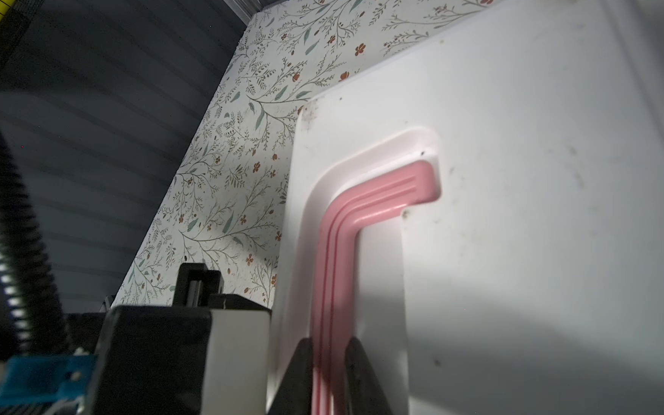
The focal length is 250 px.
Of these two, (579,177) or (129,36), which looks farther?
(129,36)

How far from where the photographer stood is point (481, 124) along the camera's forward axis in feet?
0.271

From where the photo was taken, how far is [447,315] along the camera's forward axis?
7.3 centimetres

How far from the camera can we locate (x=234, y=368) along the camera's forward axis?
0.255 feet

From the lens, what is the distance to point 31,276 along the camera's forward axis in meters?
0.073

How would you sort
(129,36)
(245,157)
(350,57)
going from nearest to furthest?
(350,57)
(245,157)
(129,36)

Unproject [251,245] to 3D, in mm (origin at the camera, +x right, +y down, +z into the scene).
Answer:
(-109, 47, 339)

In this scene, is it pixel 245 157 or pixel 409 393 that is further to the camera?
pixel 245 157

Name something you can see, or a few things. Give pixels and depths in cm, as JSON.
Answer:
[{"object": "ribbed pink handle", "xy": [340, 230], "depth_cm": 10.7}]

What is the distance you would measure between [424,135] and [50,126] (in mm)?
657

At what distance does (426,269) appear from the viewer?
3.15 inches

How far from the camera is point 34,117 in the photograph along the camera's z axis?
433 mm

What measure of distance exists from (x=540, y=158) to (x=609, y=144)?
0.013 metres

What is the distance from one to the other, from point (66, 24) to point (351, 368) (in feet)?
2.242

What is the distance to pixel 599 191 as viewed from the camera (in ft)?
0.205

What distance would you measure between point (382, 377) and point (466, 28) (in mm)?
120

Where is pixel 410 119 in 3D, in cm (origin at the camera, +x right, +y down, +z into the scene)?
(3.0, -3.2, 9.9)

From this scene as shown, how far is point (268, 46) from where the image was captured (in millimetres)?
503
